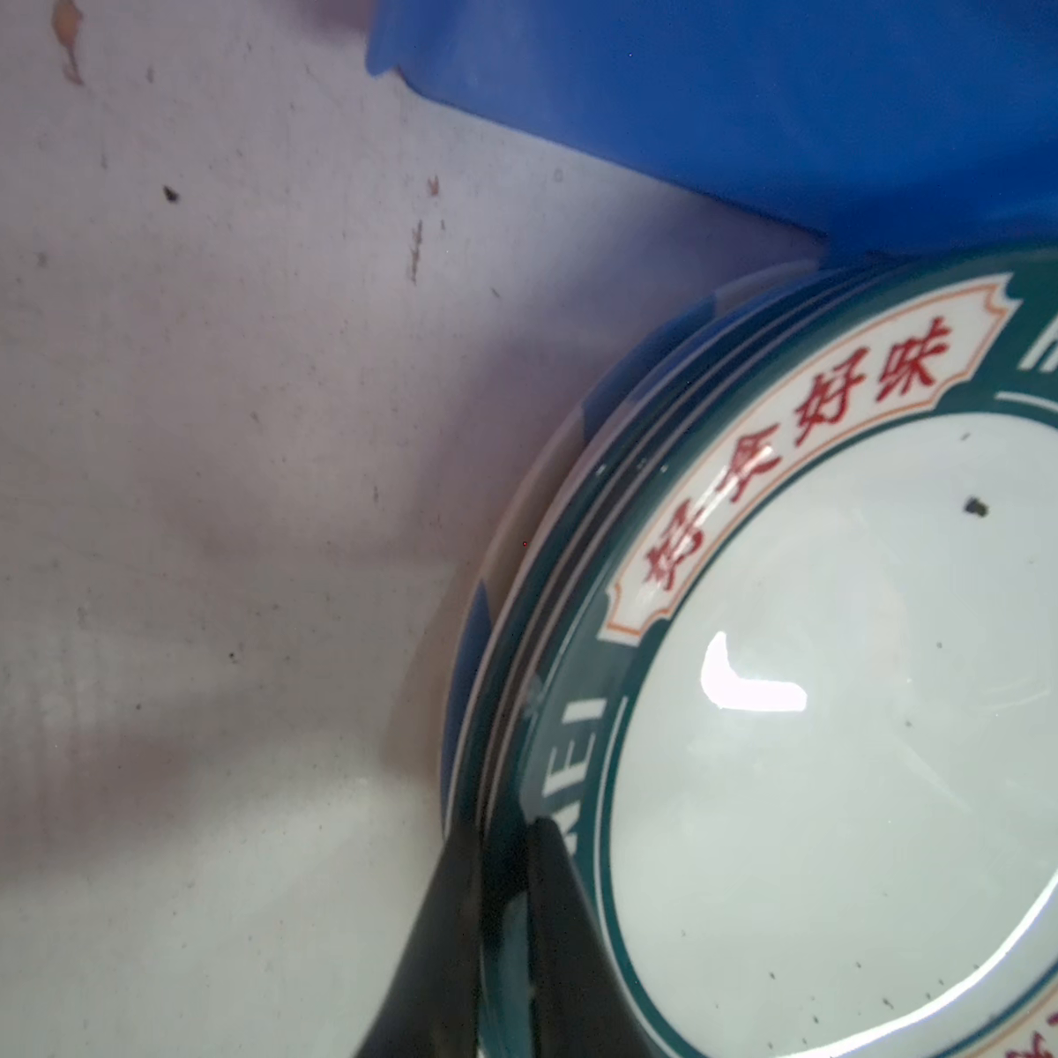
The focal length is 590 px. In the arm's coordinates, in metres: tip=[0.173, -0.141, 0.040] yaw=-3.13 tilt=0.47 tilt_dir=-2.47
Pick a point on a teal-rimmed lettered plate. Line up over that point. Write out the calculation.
Teal-rimmed lettered plate: pixel (918, 714)
Where the gripper would land: (432, 740)
Error right in the image ≈ 0.103 m
Error up in the image ≈ 0.002 m
Image right, in the arm's axes = (cos(yaw), sin(yaw)) = (cos(-3.13), sin(-3.13)) = (-1.000, -0.012)
Image up, in the arm's axes = (-sin(yaw), cos(yaw)) = (0.012, -1.000)
Move = error right × image right + error up × image up = 0.103 × (-1.000, -0.012) + 0.002 × (0.012, -1.000) = (-0.103, -0.003) m
New position = tip + move = (0.173, -0.141) + (-0.103, -0.003) = (0.070, -0.144) m
Length of the move = √((-0.103)² + (-0.003)²) = 0.103 m
Lined up before the move (within 0.02 m)? 0.103 ≥ 0.02, so no
